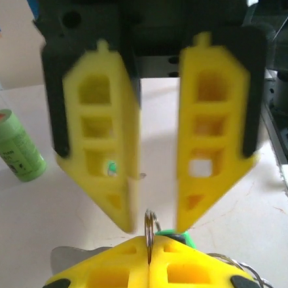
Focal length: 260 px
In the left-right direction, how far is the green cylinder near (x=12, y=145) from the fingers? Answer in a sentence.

Centering the tool tip on the green cylinder near (x=12, y=145) calls for a sideways translation of 7.6 inches to the left.

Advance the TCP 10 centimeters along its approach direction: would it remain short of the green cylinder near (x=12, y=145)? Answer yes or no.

yes

